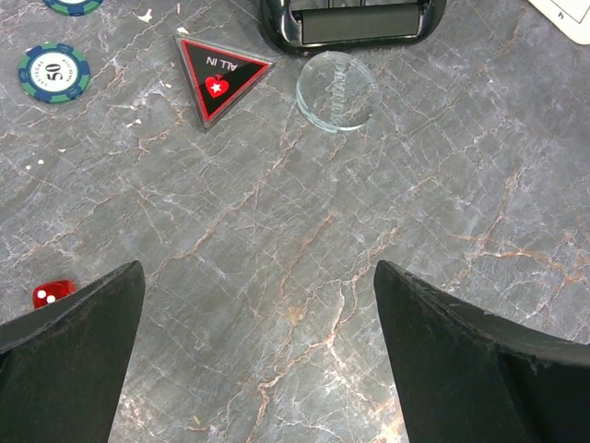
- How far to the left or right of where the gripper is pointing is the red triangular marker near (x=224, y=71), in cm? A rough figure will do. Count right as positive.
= -2
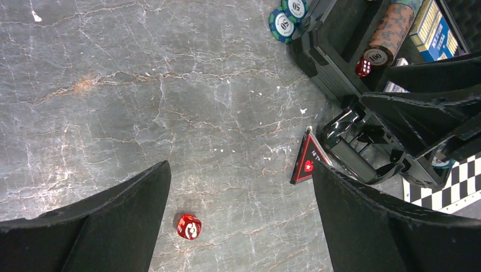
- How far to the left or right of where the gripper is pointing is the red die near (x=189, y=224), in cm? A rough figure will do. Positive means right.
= -5
